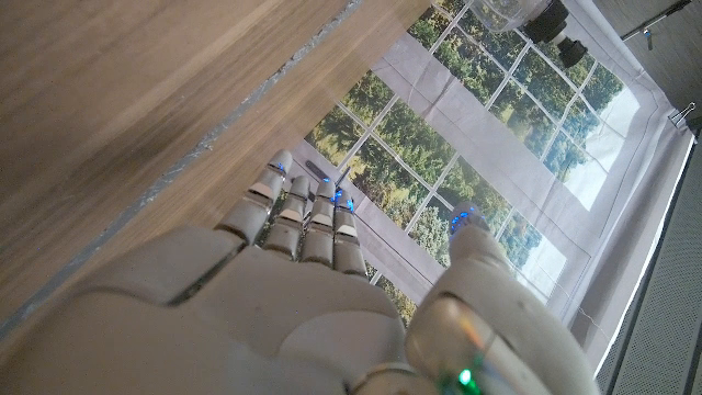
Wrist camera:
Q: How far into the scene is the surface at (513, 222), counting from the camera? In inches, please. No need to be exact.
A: 24 inches
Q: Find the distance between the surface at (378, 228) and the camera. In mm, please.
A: 541 millimetres
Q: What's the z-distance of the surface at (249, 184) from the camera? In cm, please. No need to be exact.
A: 43 centimetres
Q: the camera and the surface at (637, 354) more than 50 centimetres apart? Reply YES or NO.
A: YES
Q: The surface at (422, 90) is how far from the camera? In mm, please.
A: 607 millimetres
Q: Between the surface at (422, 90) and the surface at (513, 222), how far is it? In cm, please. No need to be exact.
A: 38 centimetres
